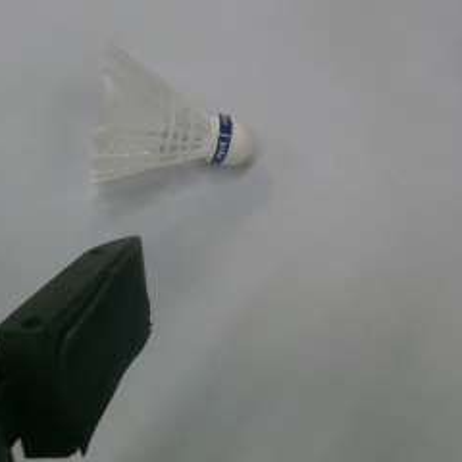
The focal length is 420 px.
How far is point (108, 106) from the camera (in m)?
0.171
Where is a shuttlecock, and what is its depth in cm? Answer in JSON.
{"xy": [164, 131], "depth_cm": 19.0}
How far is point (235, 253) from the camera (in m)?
0.216
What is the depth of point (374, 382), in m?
0.208
